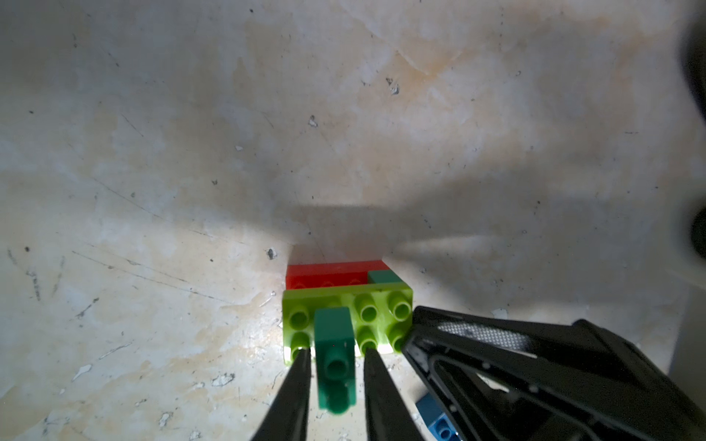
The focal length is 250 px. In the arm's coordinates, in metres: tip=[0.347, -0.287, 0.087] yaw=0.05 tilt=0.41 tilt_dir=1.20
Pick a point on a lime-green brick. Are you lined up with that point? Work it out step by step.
Lime-green brick: at (381, 309)
Where the gripper would land: (341, 360)
Gap right in the image: about 0.023 m
Gap up in the image: about 0.008 m
Image right, in the arm's axes = (cos(yaw), sin(yaw)) = (cos(0.05), sin(0.05)) = (0.999, 0.050)
Image up, in the arm's axes = (-sin(yaw), cos(yaw)) = (-0.050, 0.999)
Move = gap right * image right + gap up * image up = 0.023 * (0.999, 0.050) + 0.008 * (-0.050, 0.999) = (0.023, 0.009) m
Target = tip + move = (0.347, -0.287) + (0.023, 0.009) = (0.370, -0.278) m
Length of the move = sqrt(0.023^2 + 0.009^2) = 0.025 m
Lined up (within 0.02 m)? 0.025 >= 0.02, so no
